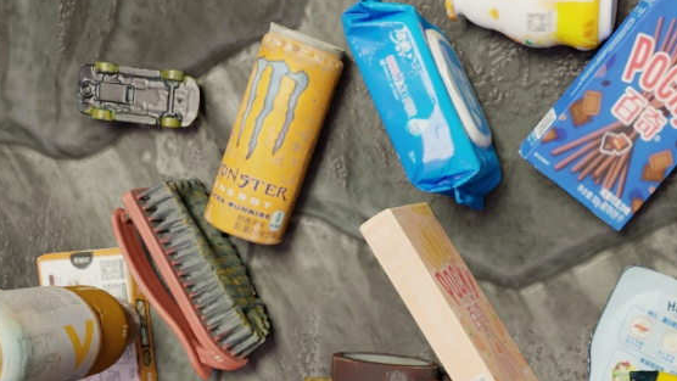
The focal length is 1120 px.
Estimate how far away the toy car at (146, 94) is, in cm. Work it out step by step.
Opposite edges: (78, 88), (200, 102)
True span across the view ≈ 9.0 cm
Apparent span = √((200 - 78)² + (102 - 88)²) = 123 px
Distance = focal length × true span / apparent span = 1120 × 9.0 / 123 = 82.0 cm
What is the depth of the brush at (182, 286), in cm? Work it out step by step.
Opposite edges: (146, 186), (240, 367)
True span across the view ≈ 14.8 cm
Apparent span = √((240 - 146)² + (367 - 186)²) = 204 px
Distance = focal length × true span / apparent span = 1120 × 14.8 / 204 = 81.3 cm
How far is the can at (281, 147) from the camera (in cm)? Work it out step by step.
Opposite edges: (308, 35), (238, 238)
True span across the view ≈ 15.0 cm
Apparent span = √((308 - 238)² + (238 - 35)²) = 215 px
Distance = focal length × true span / apparent span = 1120 × 15.0 / 215 = 78.1 cm
